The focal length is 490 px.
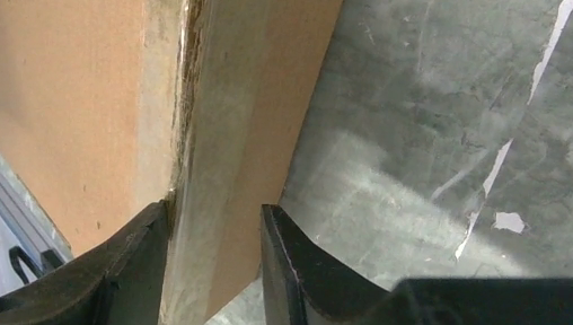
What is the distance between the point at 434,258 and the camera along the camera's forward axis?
0.532ft

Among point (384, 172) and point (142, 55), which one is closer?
point (142, 55)

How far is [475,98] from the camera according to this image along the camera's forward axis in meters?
0.137

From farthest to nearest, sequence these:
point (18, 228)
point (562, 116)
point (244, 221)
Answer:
point (18, 228) → point (244, 221) → point (562, 116)

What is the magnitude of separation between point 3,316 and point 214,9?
0.257 ft

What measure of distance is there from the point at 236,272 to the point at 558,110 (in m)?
0.127

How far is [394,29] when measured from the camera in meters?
0.146

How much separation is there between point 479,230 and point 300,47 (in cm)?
7.5

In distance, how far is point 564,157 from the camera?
0.127 metres

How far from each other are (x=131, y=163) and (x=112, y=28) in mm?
42

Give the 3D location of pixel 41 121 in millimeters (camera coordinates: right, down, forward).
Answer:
(-104, -17, 197)

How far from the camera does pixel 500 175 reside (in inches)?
5.48

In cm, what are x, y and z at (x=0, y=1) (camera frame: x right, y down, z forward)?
(-11.8, -6.6, 18.8)

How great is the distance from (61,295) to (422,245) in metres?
0.119

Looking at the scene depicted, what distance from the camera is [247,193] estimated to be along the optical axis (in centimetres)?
17.2

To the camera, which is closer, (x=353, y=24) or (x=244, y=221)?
(x=353, y=24)

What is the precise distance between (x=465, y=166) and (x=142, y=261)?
3.71 inches

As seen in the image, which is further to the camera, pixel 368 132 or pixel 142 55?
pixel 368 132

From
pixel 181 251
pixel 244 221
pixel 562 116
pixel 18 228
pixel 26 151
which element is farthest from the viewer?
pixel 18 228

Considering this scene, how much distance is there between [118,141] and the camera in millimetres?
155

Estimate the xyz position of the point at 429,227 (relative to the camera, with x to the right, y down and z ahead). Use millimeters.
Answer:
(44, 20, 160)

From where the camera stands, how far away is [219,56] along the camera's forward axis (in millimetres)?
122

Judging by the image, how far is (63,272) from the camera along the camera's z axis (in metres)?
0.087
